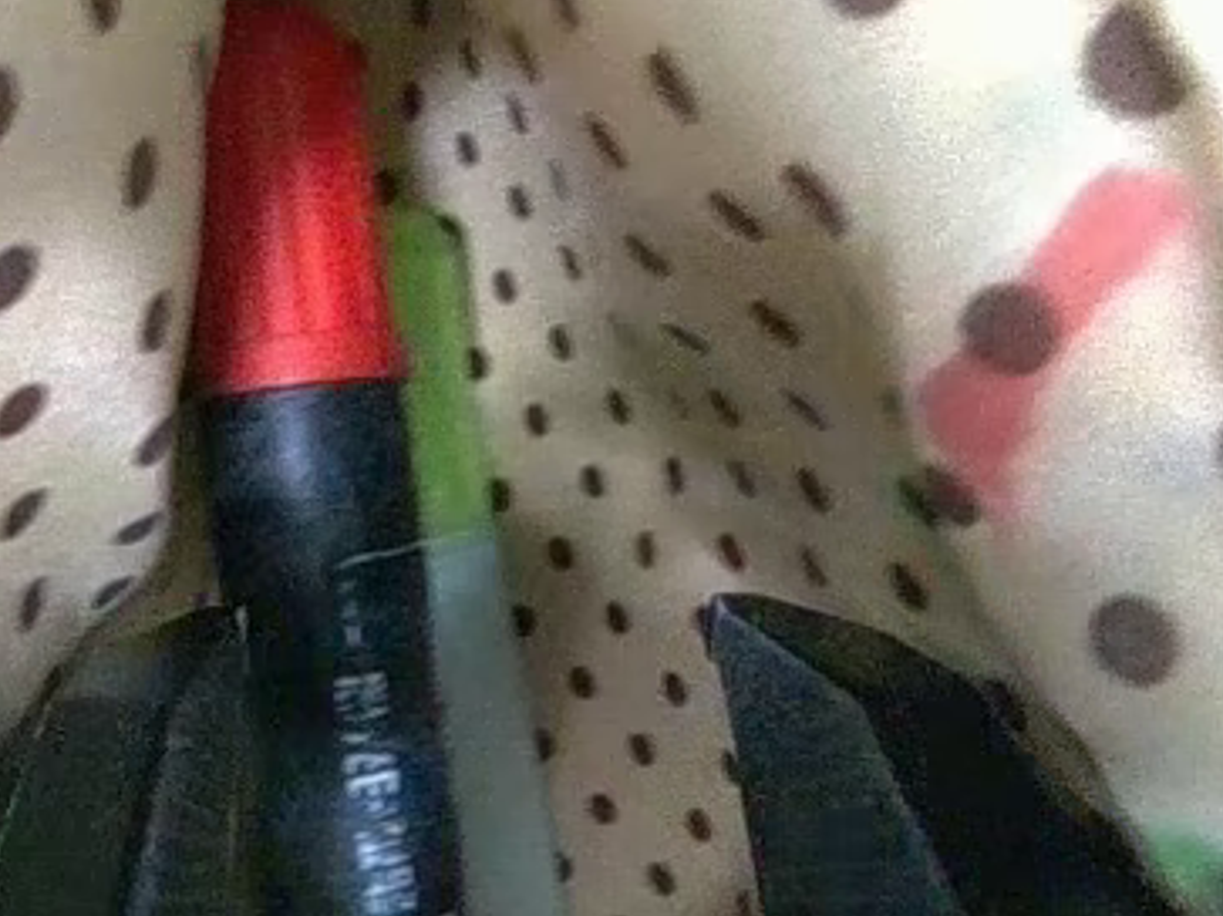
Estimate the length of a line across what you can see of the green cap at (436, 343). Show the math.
Physical size ≈ 3.2 cm
Opposite edges: (420, 210), (460, 531)
Size in pixels = √((460 - 420)² + (531 - 210)²) = 323 px
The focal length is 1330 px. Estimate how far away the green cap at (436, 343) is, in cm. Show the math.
Depth = focal length · physical size / size in pixels = 1330 · 3.2 / 323 = 13.2 cm
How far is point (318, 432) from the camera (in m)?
0.111
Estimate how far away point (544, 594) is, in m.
0.138
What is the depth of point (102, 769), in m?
0.071
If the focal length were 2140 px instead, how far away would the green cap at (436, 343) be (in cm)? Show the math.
Depth = focal length · physical size / size in pixels = 2140 · 3.2 / 323 = 21.2 cm
